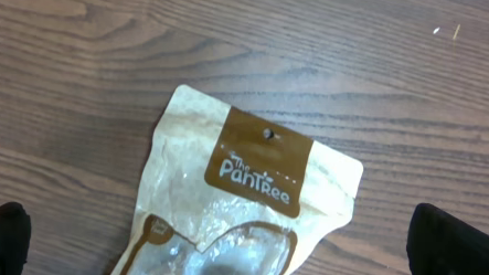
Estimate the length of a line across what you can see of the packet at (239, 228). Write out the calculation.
True size ≈ 13.7 cm
Edges: (139, 190), (308, 255)
Size in pixels = √((308 − 139)² + (255 − 190)²) = 181 px
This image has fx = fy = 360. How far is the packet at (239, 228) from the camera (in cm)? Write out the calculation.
Distance = focal length × true size ÷ size in pixels = 360 × 13.7 ÷ 181 = 27.2 cm
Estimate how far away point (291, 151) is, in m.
0.277
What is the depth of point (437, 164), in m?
0.284
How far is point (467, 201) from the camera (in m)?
0.282
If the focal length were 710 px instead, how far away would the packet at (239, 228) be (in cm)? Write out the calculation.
Distance = focal length × true size ÷ size in pixels = 710 × 13.7 ÷ 181 = 53.7 cm
